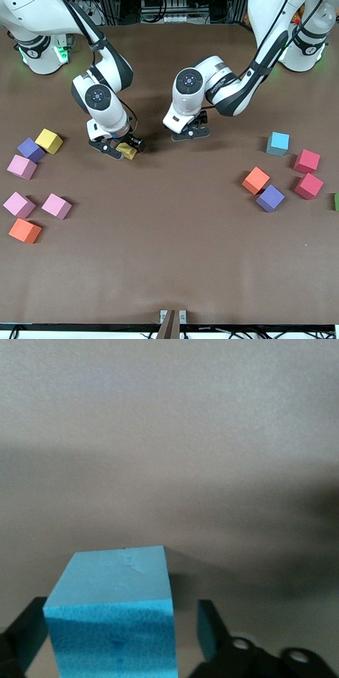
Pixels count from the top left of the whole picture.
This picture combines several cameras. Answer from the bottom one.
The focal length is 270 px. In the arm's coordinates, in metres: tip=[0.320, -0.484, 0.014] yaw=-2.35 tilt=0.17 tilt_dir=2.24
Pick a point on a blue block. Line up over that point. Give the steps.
Blue block: pixel (113, 622)
Spot straight below the gripper: (123, 615)
Offset right in the picture ≈ 0.000 m
Offset up in the picture ≈ 0.027 m (measured in the arm's xy plane; from this camera angle, the point appears below the landing spot)
Picture right, in the arm's axes = (cos(yaw), sin(yaw)) = (cos(-2.35), sin(-2.35)) = (-0.703, -0.711)
Picture up, in the arm's axes = (-sin(yaw), cos(yaw)) = (0.711, -0.703)
Move = offset right × picture right + offset up × picture up = 0.000 × (-0.703, -0.711) + 0.027 × (0.711, -0.703) = (0.019, -0.019) m
New position = tip + move = (0.320, -0.484) + (0.019, -0.019) = (0.339, -0.503) m
Distance to move = √(0.019² + (-0.019)²) = 0.027 m
Lined up before the move (within 0.02 m)? 0.027 ≥ 0.02, so no
